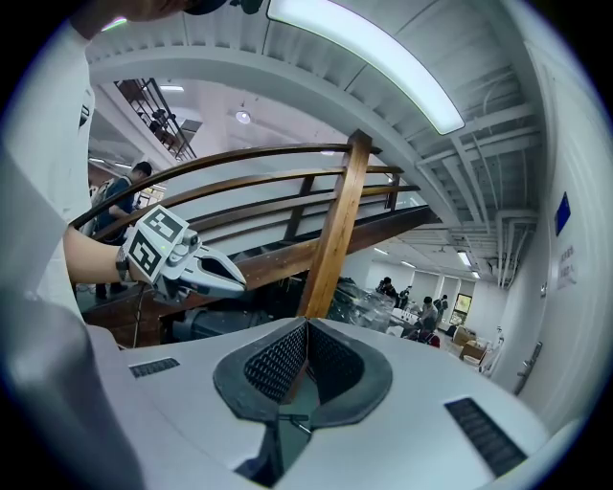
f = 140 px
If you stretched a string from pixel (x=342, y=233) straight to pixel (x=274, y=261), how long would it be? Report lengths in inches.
Around 18.9 in
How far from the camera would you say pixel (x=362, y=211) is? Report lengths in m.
Around 2.771 m
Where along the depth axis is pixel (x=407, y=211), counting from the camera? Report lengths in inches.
Around 55.0 in
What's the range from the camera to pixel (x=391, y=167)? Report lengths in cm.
Around 116.5 cm
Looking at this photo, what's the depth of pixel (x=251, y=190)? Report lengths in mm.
Around 2013 mm
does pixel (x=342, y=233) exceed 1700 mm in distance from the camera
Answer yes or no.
No
